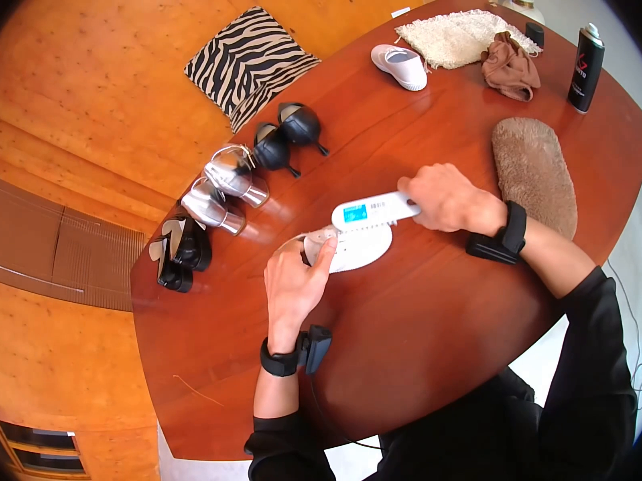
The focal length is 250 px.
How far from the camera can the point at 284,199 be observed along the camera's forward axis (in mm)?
465

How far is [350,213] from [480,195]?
0.531 feet

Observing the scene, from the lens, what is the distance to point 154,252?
1.674ft

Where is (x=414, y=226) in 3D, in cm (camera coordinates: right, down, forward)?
(13.2, -2.0, 32.7)

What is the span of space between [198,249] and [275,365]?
34.3cm

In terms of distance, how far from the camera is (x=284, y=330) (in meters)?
0.253

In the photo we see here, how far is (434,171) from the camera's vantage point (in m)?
0.248

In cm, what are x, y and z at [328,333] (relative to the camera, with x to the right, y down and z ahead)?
(1.0, 11.8, 29.5)

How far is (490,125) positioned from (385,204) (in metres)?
0.252

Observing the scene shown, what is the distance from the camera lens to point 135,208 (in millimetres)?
1515

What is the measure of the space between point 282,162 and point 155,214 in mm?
1767

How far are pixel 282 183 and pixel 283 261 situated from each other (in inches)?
9.31

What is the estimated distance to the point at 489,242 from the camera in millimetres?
234

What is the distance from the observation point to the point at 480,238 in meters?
0.239

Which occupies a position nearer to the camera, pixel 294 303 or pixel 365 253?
pixel 294 303

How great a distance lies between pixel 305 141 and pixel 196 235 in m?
0.311

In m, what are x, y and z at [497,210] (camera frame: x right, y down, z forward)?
(0.181, -0.031, 0.203)

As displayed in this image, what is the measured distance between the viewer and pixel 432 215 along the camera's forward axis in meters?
0.250

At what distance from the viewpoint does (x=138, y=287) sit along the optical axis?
0.677m
